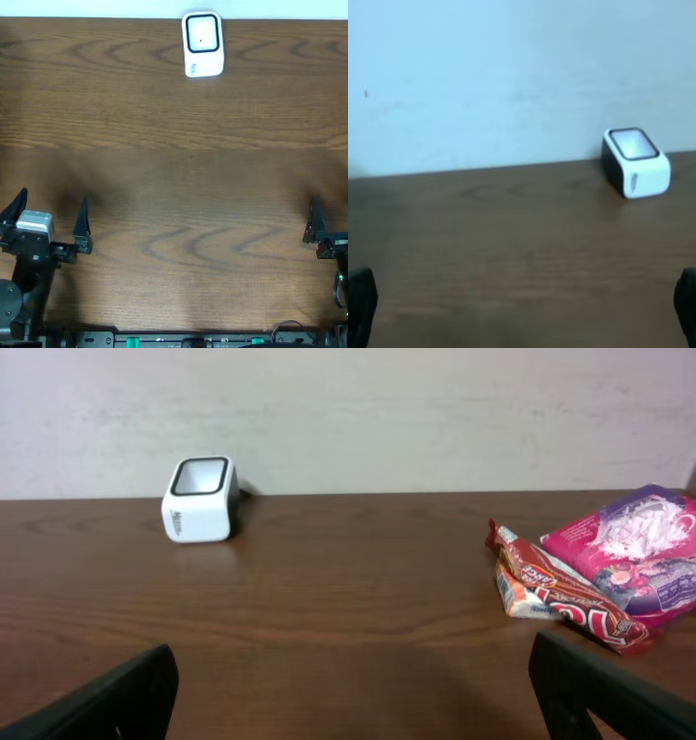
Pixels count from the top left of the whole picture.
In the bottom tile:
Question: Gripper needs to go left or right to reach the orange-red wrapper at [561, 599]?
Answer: Right, I think.

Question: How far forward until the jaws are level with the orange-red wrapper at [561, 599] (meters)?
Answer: Still 0.199 meters.

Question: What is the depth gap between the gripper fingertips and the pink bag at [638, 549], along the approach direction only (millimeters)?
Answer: Approximately 225 millimeters.

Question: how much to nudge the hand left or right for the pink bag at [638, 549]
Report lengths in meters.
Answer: Maybe 0.273 meters right.

